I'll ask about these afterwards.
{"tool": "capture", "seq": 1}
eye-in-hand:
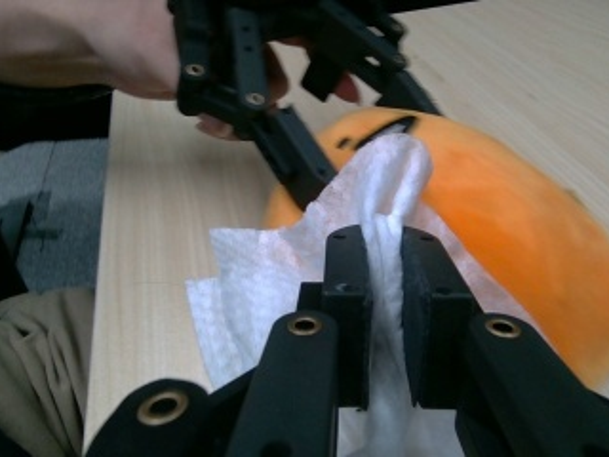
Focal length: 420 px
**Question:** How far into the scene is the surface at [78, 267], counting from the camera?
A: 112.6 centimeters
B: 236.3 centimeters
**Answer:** A

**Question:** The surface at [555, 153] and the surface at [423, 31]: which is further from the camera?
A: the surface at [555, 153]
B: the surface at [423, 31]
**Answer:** B

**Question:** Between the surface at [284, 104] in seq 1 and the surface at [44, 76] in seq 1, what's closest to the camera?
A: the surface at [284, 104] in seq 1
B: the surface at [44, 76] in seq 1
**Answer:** B

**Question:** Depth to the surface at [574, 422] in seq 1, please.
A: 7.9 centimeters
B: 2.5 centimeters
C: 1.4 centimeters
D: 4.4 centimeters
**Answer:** D

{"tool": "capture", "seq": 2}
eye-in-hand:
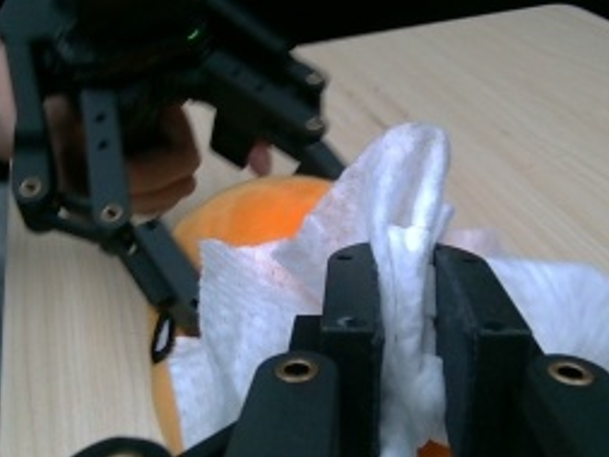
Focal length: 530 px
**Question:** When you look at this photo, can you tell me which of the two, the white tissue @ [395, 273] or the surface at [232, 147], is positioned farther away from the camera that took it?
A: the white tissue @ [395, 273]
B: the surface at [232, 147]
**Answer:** B

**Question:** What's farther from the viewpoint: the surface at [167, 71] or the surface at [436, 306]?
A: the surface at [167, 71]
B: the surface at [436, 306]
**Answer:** A

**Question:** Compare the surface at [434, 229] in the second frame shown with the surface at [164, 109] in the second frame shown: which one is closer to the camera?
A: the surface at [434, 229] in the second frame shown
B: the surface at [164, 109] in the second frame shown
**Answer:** A

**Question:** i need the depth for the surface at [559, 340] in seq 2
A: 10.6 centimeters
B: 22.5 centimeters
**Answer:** A

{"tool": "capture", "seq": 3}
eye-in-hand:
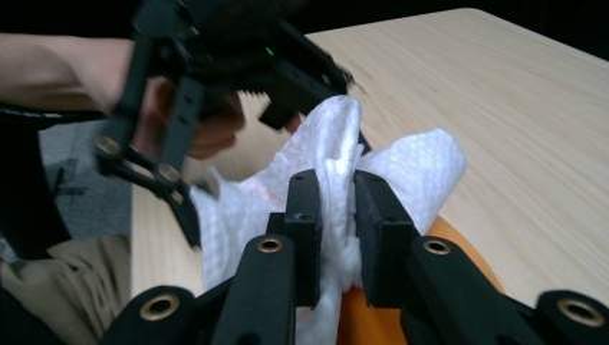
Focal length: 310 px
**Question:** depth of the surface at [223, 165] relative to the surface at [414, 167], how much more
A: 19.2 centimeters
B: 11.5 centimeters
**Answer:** A

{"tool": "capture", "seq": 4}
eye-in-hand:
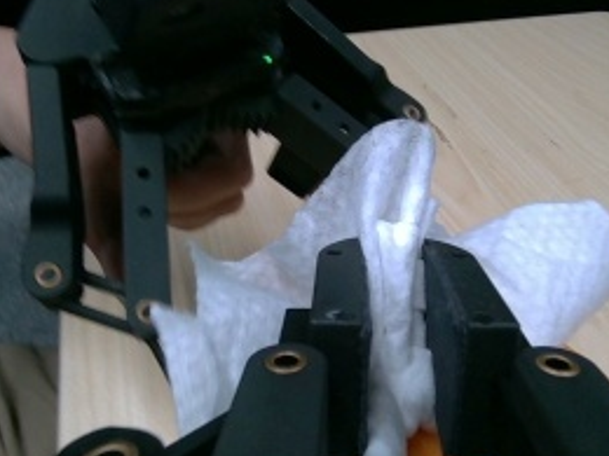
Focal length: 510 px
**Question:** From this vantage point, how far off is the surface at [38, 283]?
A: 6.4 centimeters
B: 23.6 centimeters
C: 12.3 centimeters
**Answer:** C

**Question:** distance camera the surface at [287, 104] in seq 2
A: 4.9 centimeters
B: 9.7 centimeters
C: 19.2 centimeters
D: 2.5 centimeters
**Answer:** C

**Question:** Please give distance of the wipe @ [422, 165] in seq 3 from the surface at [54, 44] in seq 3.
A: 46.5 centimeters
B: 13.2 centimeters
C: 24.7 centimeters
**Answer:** C

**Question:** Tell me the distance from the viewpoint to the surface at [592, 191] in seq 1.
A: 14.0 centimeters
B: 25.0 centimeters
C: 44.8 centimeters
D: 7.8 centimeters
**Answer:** B

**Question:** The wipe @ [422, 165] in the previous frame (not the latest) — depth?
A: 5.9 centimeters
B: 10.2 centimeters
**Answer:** B

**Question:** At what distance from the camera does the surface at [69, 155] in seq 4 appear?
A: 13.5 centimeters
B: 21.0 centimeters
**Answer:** A

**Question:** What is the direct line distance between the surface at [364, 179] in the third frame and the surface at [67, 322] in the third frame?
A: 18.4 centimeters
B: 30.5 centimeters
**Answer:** B

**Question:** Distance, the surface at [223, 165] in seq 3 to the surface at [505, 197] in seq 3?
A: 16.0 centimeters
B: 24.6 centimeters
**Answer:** B

